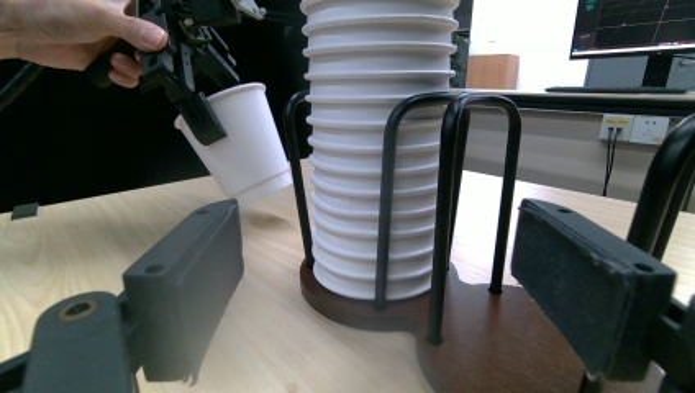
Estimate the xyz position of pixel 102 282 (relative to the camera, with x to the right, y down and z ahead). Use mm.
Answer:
(-173, 61, 251)

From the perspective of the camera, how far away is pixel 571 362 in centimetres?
16.1

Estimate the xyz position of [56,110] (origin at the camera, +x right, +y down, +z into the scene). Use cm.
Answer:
(-72.7, -21.8, 88.5)

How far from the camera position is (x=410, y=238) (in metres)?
0.20

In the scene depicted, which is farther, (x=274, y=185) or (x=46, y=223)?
(x=46, y=223)

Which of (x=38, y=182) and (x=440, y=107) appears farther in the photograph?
(x=38, y=182)

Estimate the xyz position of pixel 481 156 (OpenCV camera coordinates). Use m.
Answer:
(0.597, -0.181, 1.570)

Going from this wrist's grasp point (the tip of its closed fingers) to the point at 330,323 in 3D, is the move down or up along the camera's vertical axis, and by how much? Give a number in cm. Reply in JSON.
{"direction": "down", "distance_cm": 6.5}

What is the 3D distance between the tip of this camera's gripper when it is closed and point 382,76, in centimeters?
8.7

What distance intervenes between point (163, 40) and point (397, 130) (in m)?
0.20

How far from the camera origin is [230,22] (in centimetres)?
31.2

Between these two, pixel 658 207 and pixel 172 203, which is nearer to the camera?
pixel 658 207

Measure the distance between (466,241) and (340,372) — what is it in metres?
0.19

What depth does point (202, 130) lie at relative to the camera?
0.29 meters

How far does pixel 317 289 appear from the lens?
221 mm

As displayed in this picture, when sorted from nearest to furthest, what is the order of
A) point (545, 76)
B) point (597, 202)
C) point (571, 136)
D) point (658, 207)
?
point (658, 207) → point (597, 202) → point (571, 136) → point (545, 76)

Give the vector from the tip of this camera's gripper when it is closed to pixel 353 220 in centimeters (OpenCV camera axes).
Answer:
(-0.5, 0.4, 8.2)

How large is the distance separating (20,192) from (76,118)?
0.771 ft

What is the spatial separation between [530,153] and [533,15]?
3033 millimetres

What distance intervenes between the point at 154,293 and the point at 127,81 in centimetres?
31.8

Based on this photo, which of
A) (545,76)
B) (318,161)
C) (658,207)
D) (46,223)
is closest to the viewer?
(658,207)

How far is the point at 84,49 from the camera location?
0.30 metres

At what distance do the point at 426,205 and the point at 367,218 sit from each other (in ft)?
0.11

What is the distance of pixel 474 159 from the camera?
159.5cm

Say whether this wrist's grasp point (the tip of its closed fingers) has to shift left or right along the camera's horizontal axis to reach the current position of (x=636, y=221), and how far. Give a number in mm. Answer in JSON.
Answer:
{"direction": "right", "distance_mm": 75}

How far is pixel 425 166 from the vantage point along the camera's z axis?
0.615 ft

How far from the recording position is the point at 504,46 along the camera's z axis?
12.900 ft
